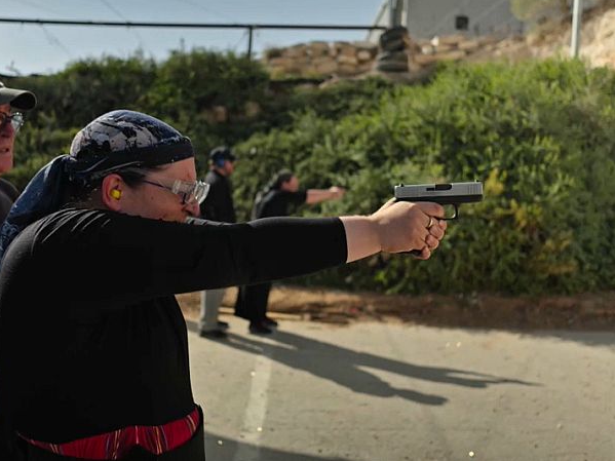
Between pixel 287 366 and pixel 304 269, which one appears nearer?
pixel 304 269

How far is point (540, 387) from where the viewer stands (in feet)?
17.7

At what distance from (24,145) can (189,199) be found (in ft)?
36.8

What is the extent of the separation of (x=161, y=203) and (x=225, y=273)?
0.85 feet

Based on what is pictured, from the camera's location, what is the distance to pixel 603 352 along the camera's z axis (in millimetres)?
6517

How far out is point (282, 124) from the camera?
1228 centimetres

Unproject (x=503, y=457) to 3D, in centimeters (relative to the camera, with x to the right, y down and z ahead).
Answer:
(113, 131, 404)

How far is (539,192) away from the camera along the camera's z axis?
8292 mm

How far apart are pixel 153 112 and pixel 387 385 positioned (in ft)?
28.5

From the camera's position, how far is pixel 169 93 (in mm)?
12897

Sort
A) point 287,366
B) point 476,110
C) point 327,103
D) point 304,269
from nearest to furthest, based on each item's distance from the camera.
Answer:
point 304,269 → point 287,366 → point 476,110 → point 327,103

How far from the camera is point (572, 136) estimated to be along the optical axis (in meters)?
9.11

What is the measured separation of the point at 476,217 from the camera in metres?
8.16

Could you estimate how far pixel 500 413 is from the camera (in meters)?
4.79

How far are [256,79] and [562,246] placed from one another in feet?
24.1

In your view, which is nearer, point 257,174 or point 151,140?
point 151,140

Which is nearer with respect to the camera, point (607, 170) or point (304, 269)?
point (304, 269)

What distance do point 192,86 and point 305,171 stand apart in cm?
426

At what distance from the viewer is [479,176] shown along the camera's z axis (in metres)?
8.51

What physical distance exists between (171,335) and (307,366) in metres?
4.32

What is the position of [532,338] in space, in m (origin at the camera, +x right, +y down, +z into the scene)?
(2.25, 1.08, 7.04)

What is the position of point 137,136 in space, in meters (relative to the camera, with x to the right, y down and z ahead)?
(-0.39, -0.22, 1.58)

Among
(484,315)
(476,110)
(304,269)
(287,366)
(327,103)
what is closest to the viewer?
(304,269)
